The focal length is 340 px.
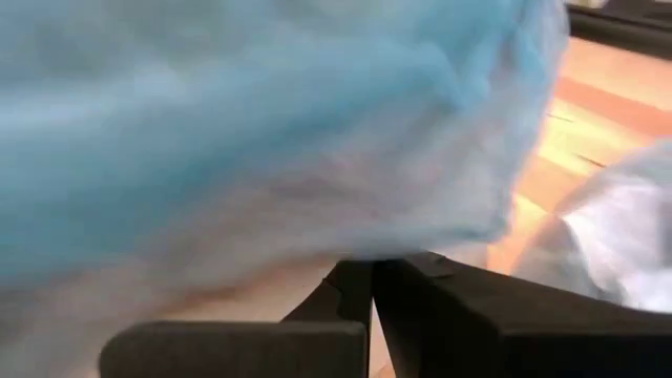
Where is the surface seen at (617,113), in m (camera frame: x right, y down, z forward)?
(0.252, -0.069, 0.301)

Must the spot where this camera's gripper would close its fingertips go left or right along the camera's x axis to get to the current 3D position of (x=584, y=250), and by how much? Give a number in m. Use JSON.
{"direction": "right", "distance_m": 0.117}

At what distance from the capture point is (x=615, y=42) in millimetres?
335

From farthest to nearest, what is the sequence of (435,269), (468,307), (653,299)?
(653,299)
(435,269)
(468,307)

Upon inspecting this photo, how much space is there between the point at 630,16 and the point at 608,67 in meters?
0.062

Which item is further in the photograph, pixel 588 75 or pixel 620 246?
pixel 588 75

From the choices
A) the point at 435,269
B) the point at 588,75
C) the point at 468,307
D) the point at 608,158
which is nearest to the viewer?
the point at 468,307

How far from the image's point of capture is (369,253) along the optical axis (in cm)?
9.1

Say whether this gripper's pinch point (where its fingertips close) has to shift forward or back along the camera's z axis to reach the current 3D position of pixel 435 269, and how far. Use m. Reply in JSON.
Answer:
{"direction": "back", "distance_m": 0.040}

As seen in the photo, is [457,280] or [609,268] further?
[609,268]

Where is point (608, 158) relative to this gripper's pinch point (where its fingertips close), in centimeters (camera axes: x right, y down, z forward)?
(22.0, -4.6, 17.6)

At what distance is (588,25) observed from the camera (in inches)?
13.78

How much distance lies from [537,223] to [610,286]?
0.121 m

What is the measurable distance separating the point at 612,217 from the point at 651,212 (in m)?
0.016

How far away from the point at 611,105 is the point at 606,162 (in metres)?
0.063

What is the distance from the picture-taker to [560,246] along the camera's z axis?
18.1cm

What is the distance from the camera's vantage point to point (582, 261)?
17.3 cm

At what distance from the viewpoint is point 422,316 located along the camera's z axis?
0.203 ft

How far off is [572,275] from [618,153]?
176 millimetres

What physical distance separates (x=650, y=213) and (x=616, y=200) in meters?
0.015

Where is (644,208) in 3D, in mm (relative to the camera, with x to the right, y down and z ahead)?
(154, 9, 168)

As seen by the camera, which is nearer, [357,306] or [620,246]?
[357,306]

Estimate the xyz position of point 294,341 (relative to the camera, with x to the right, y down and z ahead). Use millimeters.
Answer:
(-4, 16, 36)

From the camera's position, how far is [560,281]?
179 millimetres

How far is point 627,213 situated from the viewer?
170 mm

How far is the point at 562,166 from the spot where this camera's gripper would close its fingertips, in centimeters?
26.8

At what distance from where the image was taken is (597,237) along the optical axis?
0.566 feet
